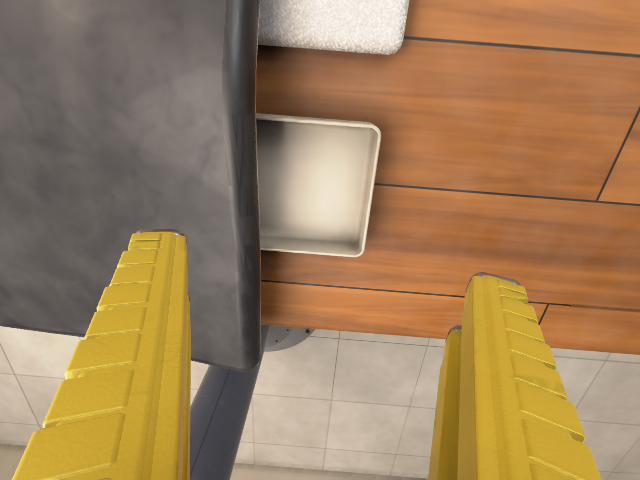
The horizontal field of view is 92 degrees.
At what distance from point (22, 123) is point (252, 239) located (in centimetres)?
21.0

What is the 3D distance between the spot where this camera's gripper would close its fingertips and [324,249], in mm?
184

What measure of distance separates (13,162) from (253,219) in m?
0.222

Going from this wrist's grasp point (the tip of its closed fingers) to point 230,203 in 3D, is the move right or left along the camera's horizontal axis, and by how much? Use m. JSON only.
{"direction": "left", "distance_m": 0.075}

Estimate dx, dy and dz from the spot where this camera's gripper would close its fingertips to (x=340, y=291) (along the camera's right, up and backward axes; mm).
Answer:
(23, -39, -238)

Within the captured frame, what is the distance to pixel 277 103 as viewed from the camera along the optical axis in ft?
0.968

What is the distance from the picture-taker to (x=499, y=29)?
264 mm

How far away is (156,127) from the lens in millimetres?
235

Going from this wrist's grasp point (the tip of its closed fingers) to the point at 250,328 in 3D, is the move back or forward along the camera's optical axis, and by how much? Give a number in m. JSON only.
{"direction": "forward", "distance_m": 0.173}

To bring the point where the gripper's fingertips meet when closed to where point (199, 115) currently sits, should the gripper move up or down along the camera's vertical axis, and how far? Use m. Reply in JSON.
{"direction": "up", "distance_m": 0.113}

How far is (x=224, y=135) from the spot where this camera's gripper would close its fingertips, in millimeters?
148

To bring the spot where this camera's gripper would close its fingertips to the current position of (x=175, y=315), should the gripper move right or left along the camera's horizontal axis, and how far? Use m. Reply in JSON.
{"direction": "left", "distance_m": 0.042}

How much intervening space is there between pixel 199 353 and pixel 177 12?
0.309 m

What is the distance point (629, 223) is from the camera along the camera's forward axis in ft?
1.091

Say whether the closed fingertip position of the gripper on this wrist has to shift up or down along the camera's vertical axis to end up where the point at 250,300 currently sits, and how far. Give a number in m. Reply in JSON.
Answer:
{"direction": "down", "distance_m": 0.035}

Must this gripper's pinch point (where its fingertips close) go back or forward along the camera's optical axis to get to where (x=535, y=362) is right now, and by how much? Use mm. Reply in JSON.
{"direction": "back", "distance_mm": 57}

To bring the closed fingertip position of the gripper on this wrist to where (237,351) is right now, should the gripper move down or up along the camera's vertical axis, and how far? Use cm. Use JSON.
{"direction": "down", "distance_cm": 9.4}

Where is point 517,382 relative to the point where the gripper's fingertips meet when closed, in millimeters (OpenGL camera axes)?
(48, -13, 65)

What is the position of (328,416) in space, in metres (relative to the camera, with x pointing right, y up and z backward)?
(0.044, -0.919, -1.620)

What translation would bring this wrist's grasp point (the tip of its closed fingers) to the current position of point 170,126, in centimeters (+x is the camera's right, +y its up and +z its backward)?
(-11.4, 10.9, -8.8)
